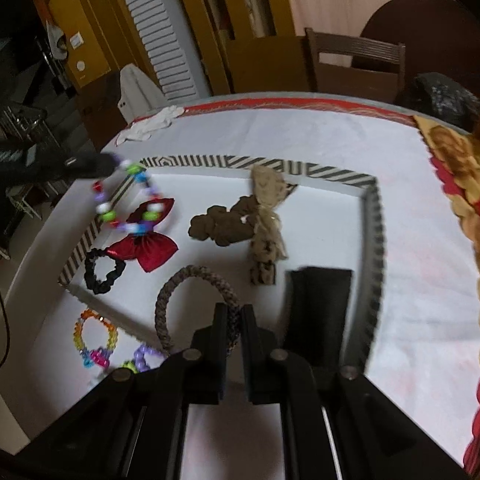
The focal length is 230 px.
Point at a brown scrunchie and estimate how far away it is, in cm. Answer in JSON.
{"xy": [222, 225], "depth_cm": 22.5}
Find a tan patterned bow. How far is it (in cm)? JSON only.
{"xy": [266, 211], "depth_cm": 20.7}
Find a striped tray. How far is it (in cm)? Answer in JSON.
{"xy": [375, 259], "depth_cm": 16.8}
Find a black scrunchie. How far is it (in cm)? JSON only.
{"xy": [103, 271], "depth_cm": 25.5}
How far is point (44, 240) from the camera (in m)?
0.343
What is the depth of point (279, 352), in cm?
7.9
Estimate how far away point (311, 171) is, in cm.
23.2
